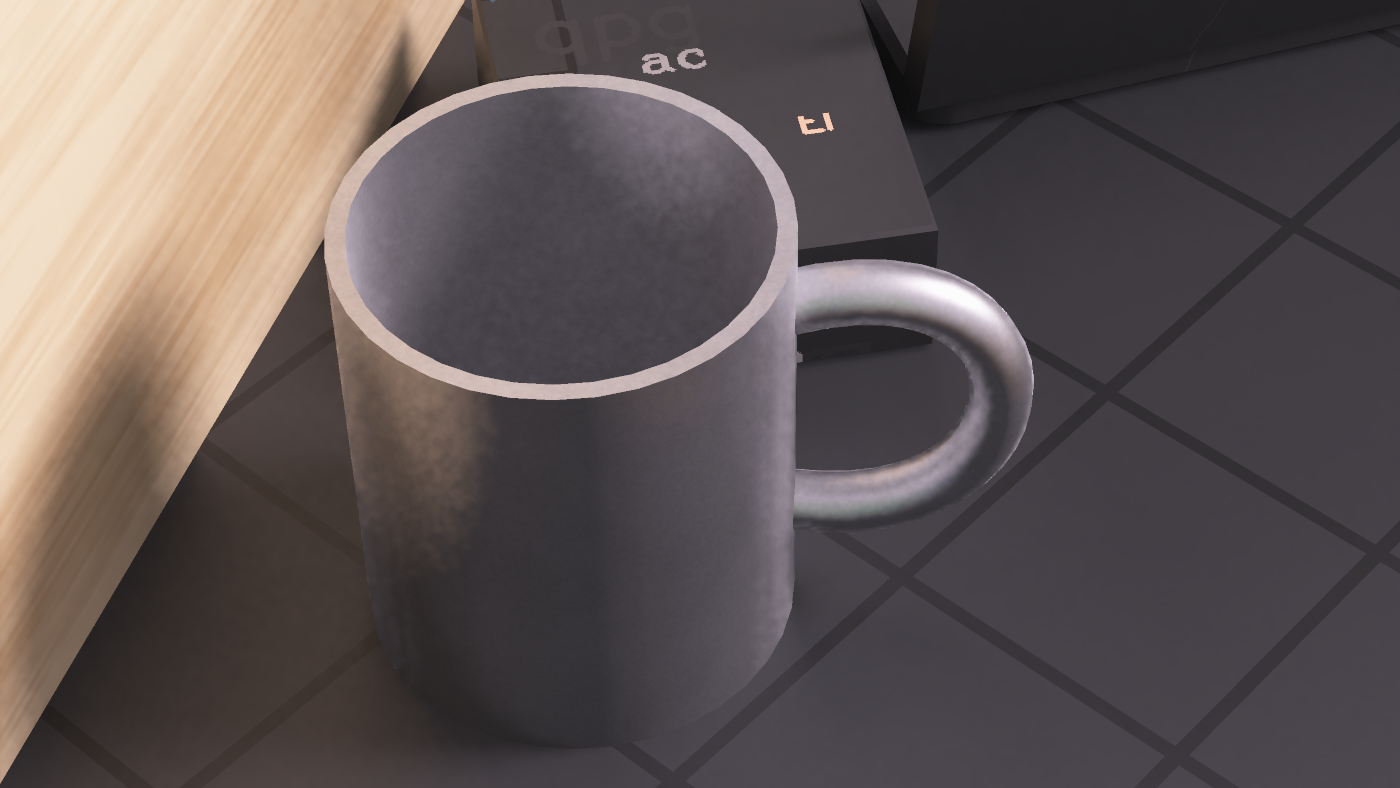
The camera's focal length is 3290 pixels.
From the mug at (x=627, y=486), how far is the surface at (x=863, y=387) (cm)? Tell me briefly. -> roughly 10.5 cm
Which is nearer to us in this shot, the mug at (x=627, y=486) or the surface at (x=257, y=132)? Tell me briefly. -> That's the mug at (x=627, y=486).
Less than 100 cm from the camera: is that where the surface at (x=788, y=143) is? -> yes
